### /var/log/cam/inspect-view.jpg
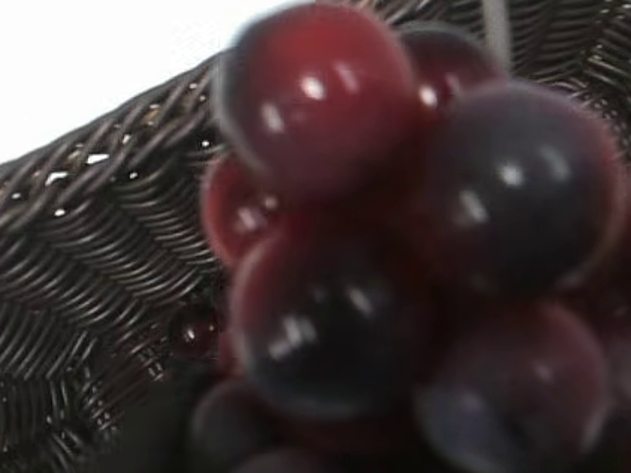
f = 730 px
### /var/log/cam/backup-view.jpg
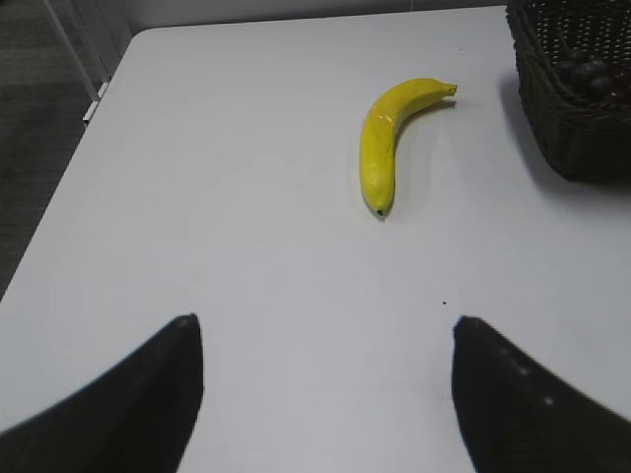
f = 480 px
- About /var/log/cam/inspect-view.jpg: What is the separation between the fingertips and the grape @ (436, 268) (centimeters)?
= 4.4
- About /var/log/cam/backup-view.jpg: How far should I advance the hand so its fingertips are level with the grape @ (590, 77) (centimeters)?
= 35.7
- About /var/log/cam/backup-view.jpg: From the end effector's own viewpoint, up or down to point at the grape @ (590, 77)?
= up
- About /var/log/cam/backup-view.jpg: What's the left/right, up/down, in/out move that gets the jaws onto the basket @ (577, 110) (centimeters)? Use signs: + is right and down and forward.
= [18.9, -1.9, 26.6]
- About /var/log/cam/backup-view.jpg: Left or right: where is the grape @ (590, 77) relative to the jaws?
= right
